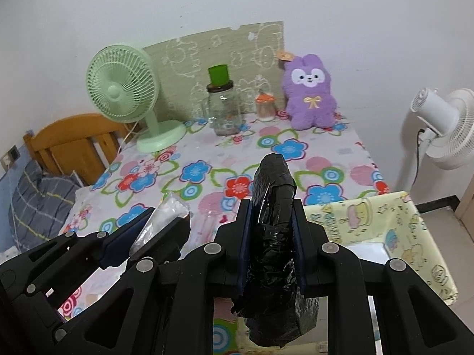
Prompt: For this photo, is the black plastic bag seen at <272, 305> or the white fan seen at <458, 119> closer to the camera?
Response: black plastic bag

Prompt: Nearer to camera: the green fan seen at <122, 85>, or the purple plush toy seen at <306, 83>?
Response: green fan

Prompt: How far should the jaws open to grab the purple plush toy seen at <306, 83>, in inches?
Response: 4.6

